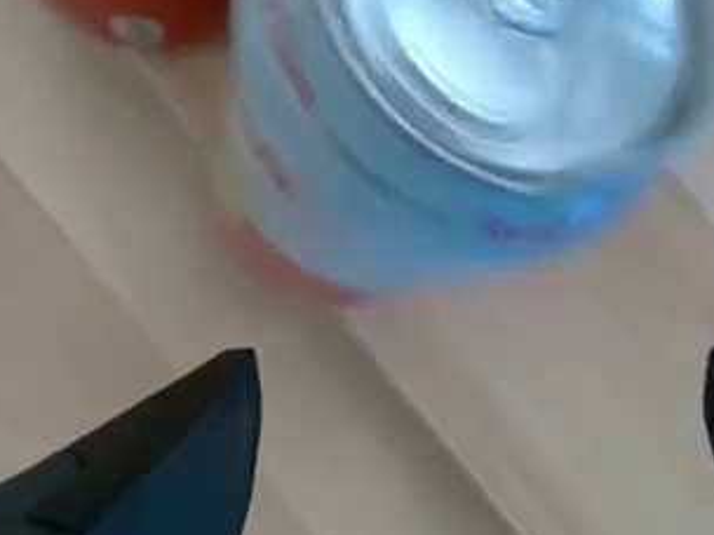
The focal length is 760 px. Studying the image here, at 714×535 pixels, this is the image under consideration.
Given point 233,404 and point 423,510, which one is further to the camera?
point 423,510

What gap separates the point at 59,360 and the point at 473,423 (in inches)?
4.89

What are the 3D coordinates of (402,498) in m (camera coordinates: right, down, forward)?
(0.015, 0.072, 0.236)

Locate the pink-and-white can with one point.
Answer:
(482, 48)

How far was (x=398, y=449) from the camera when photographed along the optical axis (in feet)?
0.78

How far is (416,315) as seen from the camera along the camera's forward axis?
0.24 meters

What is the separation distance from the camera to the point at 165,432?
0.258 feet

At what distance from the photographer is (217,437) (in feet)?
0.28

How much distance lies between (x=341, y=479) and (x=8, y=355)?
10.2 cm

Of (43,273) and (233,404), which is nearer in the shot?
(233,404)

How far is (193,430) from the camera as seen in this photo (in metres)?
0.08

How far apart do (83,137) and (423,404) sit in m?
0.13

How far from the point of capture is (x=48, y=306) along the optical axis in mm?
221

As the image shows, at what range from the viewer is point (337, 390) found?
0.24 m

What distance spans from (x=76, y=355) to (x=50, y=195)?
0.153 ft

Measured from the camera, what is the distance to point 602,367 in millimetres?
238

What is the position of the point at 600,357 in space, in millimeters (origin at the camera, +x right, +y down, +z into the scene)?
(78, 29, 238)
